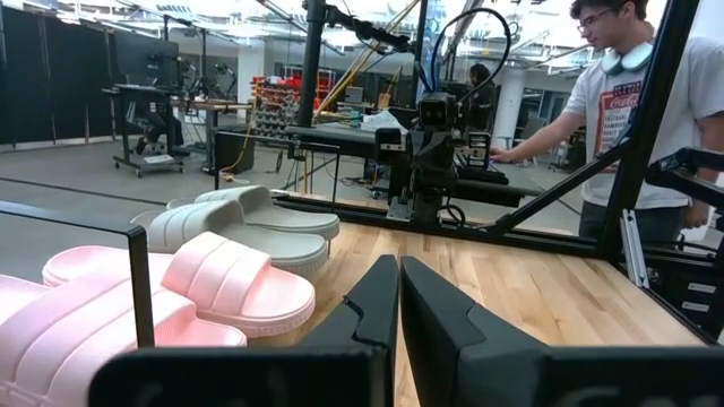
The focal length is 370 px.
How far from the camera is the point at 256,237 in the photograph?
0.517m

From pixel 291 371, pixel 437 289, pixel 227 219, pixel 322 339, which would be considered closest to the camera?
pixel 291 371

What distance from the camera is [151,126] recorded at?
4607mm

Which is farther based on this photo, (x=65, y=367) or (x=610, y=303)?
(x=610, y=303)

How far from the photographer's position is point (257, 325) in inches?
12.20

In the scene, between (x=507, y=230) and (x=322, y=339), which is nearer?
(x=322, y=339)

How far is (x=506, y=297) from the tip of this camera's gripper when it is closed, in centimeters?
51.6

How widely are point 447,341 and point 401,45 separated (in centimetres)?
151.3

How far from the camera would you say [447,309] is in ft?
0.232

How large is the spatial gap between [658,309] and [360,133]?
964 mm

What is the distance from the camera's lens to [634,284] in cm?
64.4

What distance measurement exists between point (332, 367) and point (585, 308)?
640mm

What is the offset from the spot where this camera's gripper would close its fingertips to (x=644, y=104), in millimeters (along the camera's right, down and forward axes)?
(479, -198, 527)

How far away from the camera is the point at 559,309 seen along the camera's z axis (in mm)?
546

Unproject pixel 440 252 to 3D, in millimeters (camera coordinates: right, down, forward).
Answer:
(143, 88, 699)

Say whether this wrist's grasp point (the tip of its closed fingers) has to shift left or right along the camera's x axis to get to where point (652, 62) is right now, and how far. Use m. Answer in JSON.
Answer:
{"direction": "right", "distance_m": 0.480}

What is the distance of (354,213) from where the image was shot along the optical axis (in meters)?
0.879

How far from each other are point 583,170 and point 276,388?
0.838 m

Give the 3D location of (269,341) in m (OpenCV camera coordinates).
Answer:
(-0.088, 0.124, 0.334)

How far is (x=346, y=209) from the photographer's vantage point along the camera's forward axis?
0.899 m

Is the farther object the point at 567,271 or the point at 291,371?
the point at 567,271

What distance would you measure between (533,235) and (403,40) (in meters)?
0.951

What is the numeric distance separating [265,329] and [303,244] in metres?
0.213

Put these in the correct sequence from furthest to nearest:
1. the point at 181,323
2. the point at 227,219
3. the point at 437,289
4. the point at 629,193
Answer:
1. the point at 629,193
2. the point at 227,219
3. the point at 181,323
4. the point at 437,289

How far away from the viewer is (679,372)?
35 mm

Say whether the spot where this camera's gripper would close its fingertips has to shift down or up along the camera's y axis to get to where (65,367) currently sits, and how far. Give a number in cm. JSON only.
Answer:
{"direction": "down", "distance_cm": 7.6}

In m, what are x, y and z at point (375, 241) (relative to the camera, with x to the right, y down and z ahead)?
(0.019, 0.069, 0.727)
